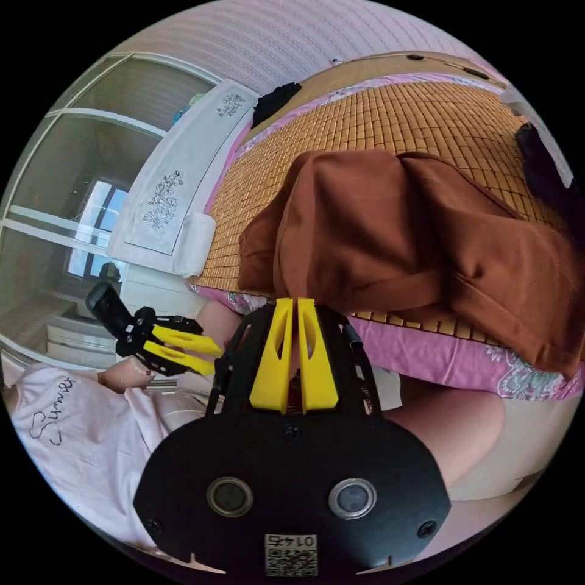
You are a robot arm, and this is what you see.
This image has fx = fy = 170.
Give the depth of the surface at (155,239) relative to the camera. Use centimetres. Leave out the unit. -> 84.8
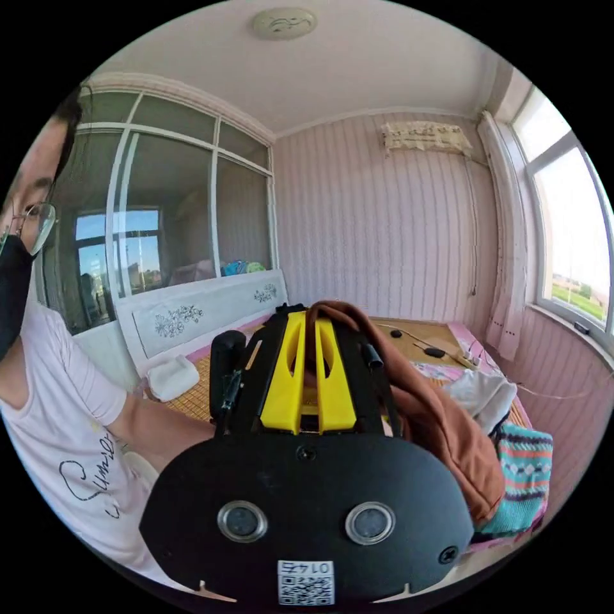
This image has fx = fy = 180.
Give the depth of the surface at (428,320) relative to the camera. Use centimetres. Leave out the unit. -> 174.1
